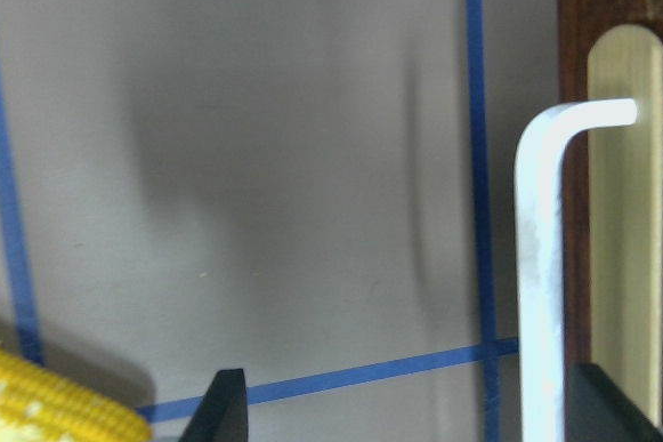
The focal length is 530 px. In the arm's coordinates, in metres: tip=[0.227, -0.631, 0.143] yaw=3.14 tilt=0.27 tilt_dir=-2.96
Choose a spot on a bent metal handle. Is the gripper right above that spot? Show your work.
Bent metal handle: at (548, 134)
Where the gripper would land: (320, 277)
Error right in the picture ~ 0.053 m
Error up in the picture ~ 0.073 m
Picture right, in the arm's axes = (cos(yaw), sin(yaw)) = (cos(3.14), sin(3.14)) = (-1.000, 0.002)
Picture up, in the arm's axes = (-sin(yaw), cos(yaw)) = (-0.002, -1.000)
Move = error right * picture right + error up * picture up = 0.053 * (-1.000, 0.002) + 0.073 * (-0.002, -1.000) = (-0.053, -0.073) m
Goal = tip + move = (0.227, -0.631) + (-0.053, -0.073) = (0.174, -0.704) m
Distance to move = sqrt((-0.053)**2 + (-0.073)**2) = 0.090 m
Lined up (within 0.02 m)? 0.090 >= 0.02, so no
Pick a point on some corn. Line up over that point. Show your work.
Corn: at (48, 417)
Where the gripper would land: (320, 277)
Error right in the picture ~ -0.134 m
Error up in the picture ~ -0.051 m
Picture right, in the arm's axes = (cos(yaw), sin(yaw)) = (cos(3.14), sin(3.14)) = (-1.000, 0.002)
Picture up, in the arm's axes = (-sin(yaw), cos(yaw)) = (-0.002, -1.000)
Move = error right * picture right + error up * picture up = -0.134 * (-1.000, 0.002) + (-0.051) * (-0.002, -1.000) = (0.134, 0.051) m
Goal = tip + move = (0.227, -0.631) + (0.134, 0.051) = (0.361, -0.580) m
Distance to move = sqrt(0.134**2 + 0.051**2) = 0.143 m
Lined up before the move (within 0.02 m)? 0.143 >= 0.02, so no
